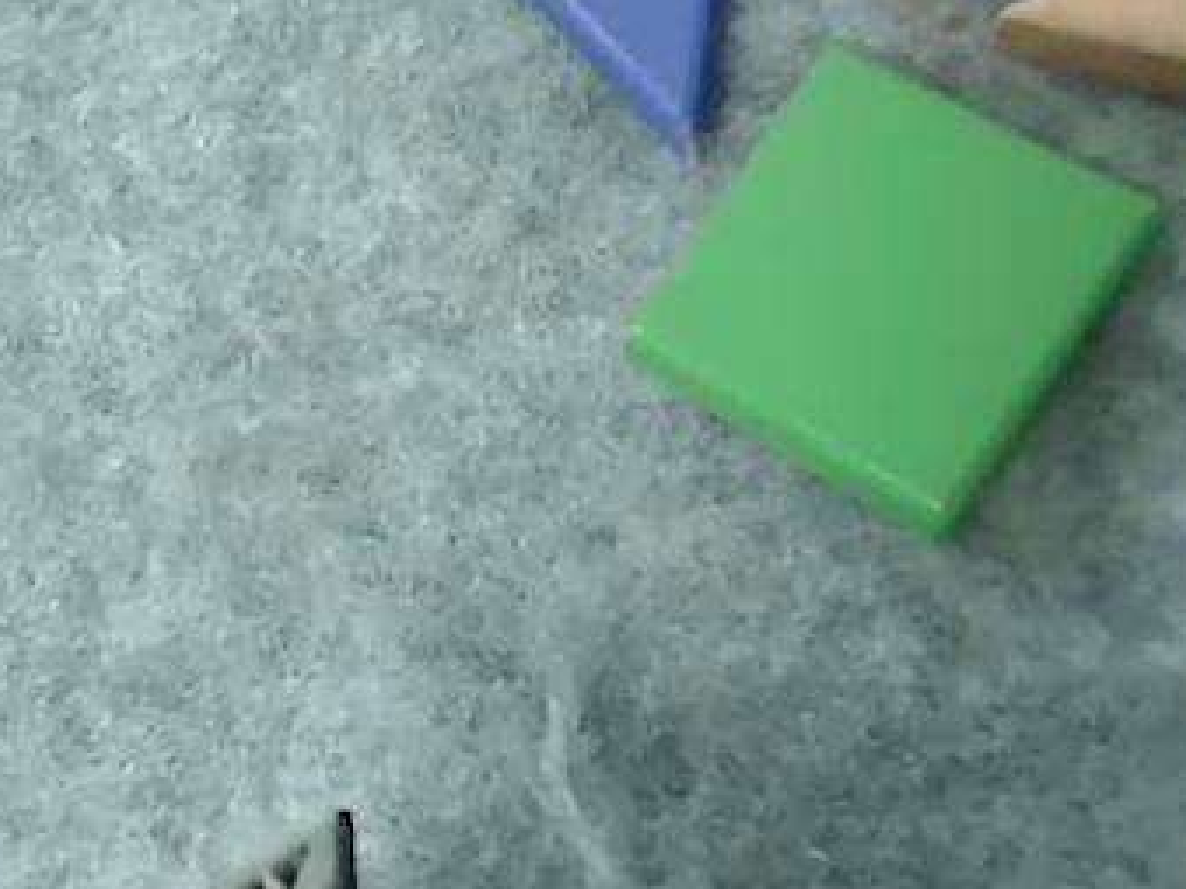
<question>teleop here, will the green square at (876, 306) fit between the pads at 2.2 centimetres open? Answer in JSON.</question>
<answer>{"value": false}</answer>
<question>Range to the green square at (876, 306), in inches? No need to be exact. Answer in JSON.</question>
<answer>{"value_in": 6}</answer>
